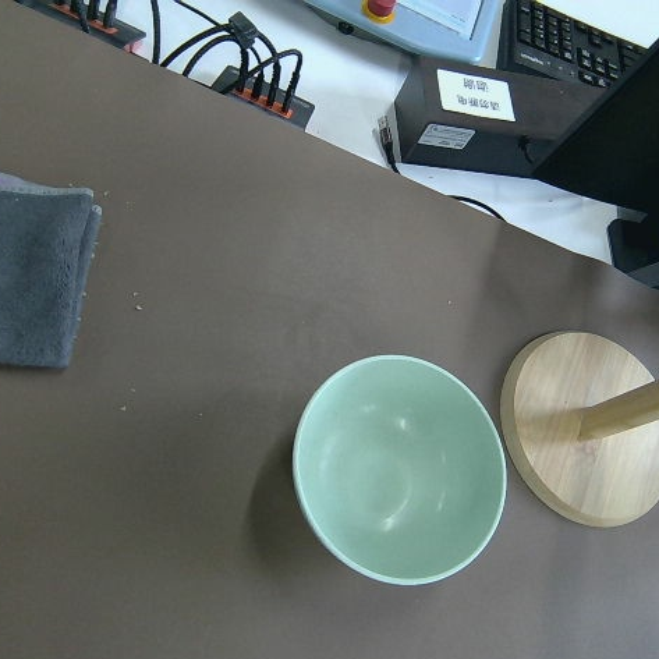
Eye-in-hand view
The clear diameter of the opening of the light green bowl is 12.4 cm.
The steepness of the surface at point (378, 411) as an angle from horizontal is 44 deg.
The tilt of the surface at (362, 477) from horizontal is 4 deg.
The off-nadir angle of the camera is 26 deg.
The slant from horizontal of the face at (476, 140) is 86 deg.
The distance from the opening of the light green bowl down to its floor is 4.5 cm.
